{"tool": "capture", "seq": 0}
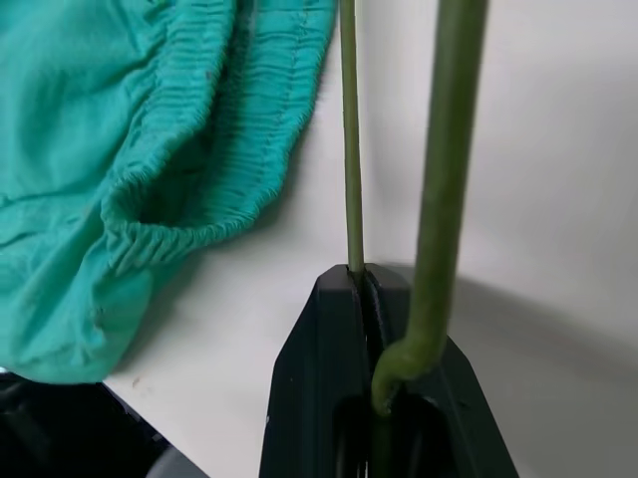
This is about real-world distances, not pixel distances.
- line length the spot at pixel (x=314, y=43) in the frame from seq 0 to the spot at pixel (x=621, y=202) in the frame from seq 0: 74 mm
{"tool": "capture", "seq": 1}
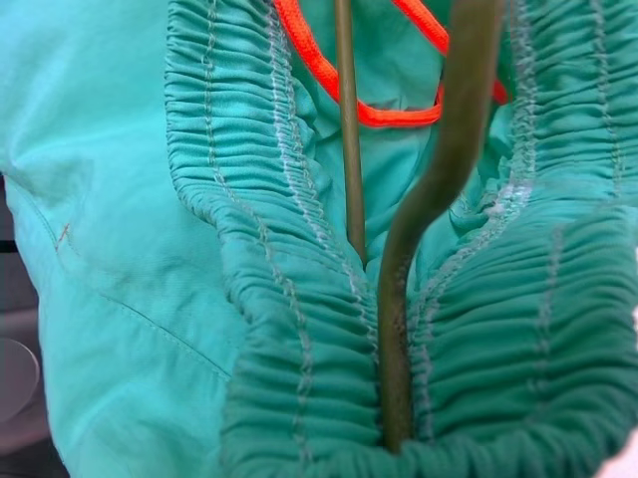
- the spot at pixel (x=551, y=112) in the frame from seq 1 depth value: 93 mm
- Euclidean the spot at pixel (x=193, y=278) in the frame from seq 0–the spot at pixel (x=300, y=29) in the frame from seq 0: 81 mm
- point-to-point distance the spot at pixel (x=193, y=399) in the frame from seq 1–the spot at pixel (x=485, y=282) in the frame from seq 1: 83 mm
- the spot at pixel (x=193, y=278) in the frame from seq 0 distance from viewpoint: 130 mm
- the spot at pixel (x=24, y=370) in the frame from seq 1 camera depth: 249 mm
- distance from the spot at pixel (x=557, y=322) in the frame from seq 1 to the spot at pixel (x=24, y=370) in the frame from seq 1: 298 mm
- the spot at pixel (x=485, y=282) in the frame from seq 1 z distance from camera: 87 mm
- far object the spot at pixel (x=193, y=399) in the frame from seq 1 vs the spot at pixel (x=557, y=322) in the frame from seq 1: The spot at pixel (x=193, y=399) in the frame from seq 1
